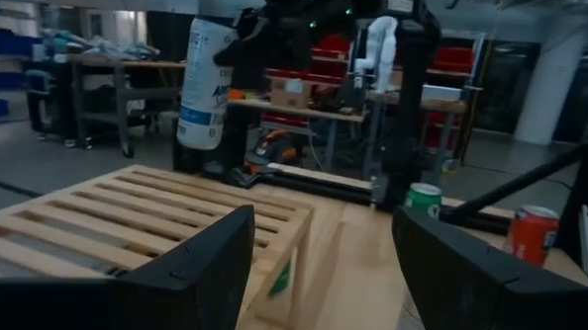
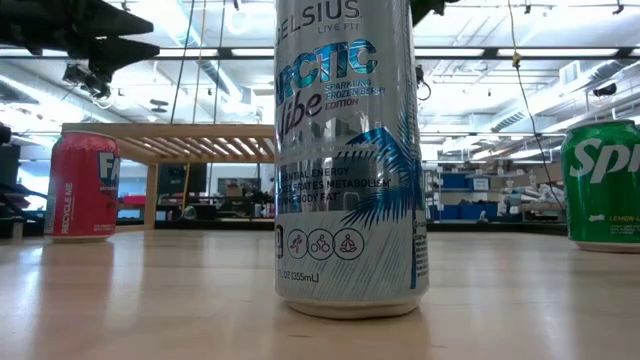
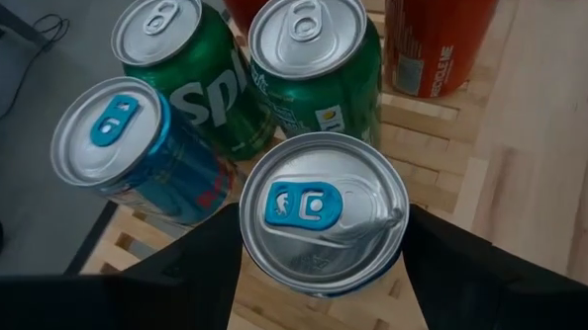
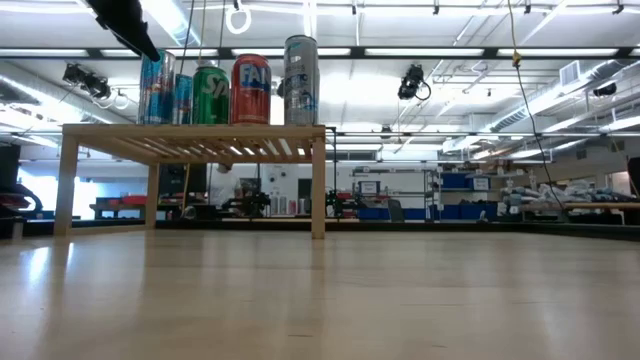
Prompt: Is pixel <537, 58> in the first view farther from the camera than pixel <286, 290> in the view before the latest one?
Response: Yes.

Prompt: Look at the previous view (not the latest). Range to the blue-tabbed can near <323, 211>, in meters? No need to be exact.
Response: 0.1 metres.

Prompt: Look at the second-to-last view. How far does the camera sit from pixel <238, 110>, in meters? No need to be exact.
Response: 0.2 metres.

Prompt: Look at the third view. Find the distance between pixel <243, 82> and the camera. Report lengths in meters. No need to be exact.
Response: 0.2 metres.

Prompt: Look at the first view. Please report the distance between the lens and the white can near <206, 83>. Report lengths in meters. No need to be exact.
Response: 0.4 metres.

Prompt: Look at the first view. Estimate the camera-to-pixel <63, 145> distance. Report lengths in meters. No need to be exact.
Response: 3.6 metres.

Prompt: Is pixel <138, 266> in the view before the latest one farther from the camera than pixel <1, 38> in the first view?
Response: No.

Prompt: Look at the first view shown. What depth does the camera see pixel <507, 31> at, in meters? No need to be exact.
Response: 4.7 metres.

